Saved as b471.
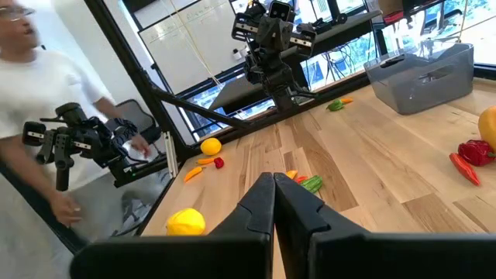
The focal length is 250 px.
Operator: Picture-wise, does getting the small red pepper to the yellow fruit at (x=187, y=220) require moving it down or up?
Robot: down
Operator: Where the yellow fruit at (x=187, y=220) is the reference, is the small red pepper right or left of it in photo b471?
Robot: right
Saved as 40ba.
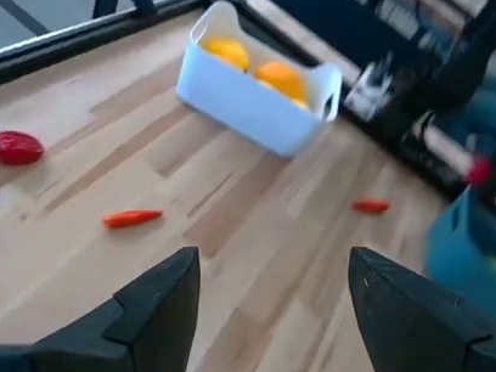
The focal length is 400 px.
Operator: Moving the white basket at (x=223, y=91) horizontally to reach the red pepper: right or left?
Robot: left
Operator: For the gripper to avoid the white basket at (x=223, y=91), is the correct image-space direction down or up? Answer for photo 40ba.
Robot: down
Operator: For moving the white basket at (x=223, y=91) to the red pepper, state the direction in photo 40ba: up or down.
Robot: down
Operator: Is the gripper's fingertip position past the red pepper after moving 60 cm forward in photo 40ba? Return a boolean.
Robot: true
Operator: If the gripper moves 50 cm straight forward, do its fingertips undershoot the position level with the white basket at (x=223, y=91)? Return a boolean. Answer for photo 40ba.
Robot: false
